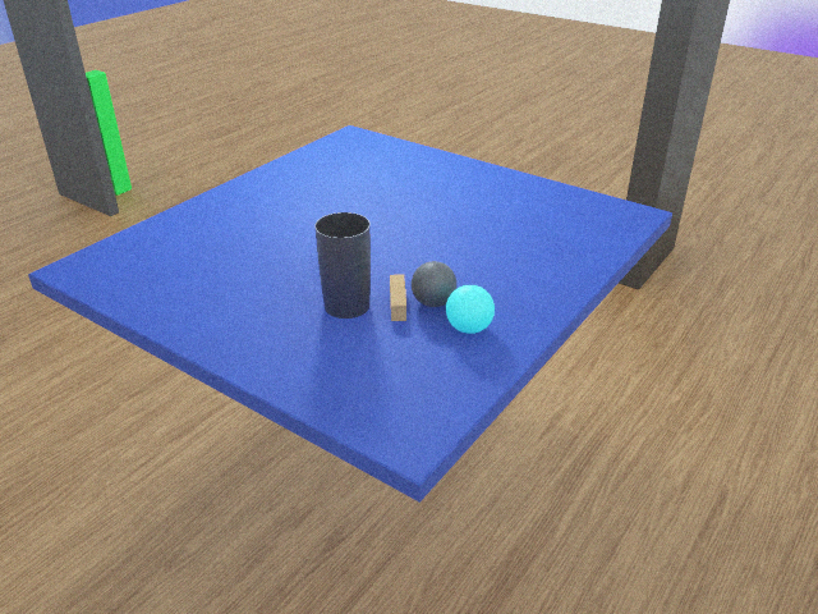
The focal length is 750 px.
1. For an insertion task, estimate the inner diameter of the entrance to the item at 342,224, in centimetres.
~7.3 centimeters
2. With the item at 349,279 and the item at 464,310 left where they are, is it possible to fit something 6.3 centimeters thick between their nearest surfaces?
Yes
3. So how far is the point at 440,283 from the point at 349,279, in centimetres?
~12.8 centimeters
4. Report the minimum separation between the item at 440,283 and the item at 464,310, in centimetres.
~1.4 centimeters
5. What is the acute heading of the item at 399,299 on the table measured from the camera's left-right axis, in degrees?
~88°
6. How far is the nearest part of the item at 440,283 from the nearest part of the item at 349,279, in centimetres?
~5.9 centimeters
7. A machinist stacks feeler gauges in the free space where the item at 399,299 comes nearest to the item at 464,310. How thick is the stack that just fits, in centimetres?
~5.7 centimeters
